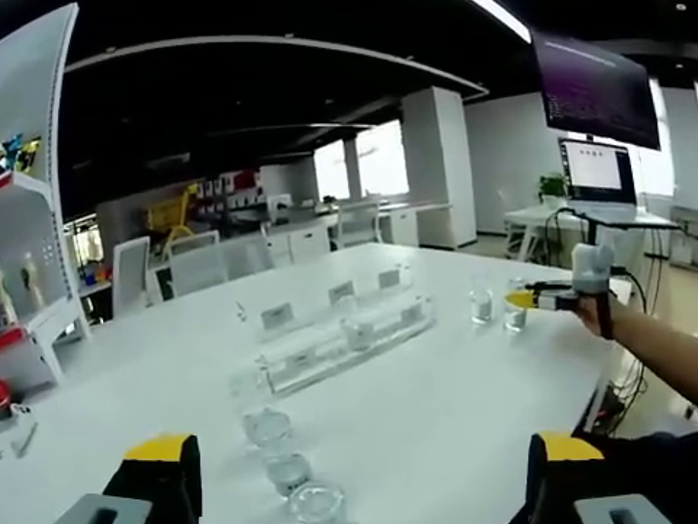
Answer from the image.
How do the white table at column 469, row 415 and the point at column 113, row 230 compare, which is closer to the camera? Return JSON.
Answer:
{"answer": "white table at column 469, row 415"}
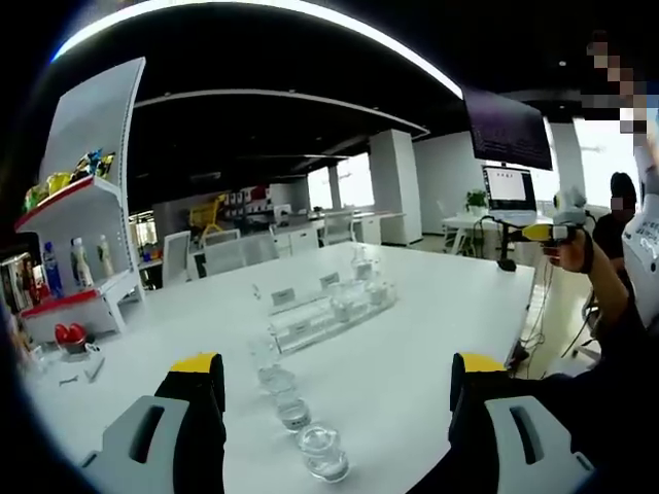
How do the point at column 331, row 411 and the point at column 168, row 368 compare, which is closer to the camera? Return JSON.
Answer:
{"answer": "point at column 331, row 411"}
